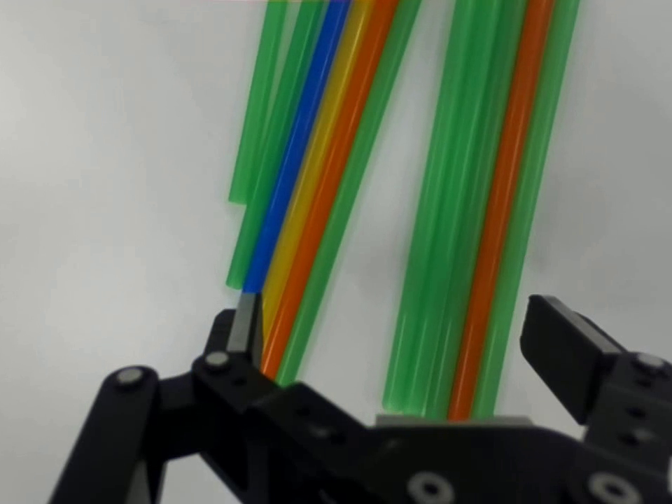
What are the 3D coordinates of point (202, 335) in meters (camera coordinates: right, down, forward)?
(-0.058, 0.036, 0.203)

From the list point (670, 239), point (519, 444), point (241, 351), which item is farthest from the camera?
point (670, 239)

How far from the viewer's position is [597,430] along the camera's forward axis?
0.089 metres

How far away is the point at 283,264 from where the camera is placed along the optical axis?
0.629 feet

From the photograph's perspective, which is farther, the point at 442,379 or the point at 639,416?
the point at 442,379

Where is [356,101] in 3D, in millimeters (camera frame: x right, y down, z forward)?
(7, -56, 180)

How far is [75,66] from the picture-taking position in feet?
0.639

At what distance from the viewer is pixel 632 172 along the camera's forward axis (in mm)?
174

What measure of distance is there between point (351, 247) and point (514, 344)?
0.072 m

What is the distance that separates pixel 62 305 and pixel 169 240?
0.204 feet

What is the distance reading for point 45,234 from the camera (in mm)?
207

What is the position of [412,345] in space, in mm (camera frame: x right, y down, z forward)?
(29, 36, 189)

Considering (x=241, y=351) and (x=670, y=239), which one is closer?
(x=241, y=351)

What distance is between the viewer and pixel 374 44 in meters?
0.176

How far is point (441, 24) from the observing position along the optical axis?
0.575 feet

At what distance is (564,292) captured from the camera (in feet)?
0.597

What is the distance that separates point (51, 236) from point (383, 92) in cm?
15.7

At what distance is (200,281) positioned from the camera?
200 millimetres

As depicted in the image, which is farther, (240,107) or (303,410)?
(240,107)

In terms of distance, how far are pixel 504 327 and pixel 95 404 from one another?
144 mm

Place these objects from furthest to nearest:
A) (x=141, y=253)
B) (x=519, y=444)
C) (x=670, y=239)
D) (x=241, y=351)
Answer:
1. (x=141, y=253)
2. (x=670, y=239)
3. (x=241, y=351)
4. (x=519, y=444)

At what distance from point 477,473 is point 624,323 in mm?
132

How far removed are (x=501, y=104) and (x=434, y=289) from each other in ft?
0.232
